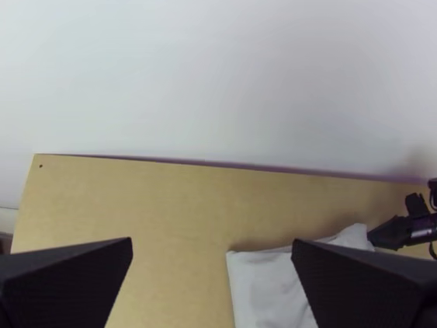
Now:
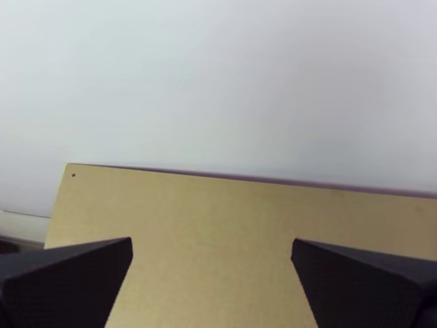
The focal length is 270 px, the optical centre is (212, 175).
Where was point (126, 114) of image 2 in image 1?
[90, 100]
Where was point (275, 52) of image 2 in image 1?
[246, 28]
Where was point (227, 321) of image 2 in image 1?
[202, 317]
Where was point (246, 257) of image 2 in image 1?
[221, 249]
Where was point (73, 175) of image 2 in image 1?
[40, 166]
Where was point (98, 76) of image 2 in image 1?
[59, 61]
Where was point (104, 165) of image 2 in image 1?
[73, 155]
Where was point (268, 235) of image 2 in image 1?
[244, 225]
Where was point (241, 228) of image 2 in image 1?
[216, 218]
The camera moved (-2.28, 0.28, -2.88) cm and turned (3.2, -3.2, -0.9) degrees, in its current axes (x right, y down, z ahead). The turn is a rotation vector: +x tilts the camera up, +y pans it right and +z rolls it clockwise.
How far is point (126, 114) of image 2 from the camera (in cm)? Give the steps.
Same point in image 1: (90, 100)
Lens distortion: too large to triangulate
Depth by eye: about 40.7 cm
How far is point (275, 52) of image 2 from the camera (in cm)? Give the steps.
Same point in image 1: (246, 28)
Lens distortion: too large to triangulate
Depth by eye: about 32.1 cm
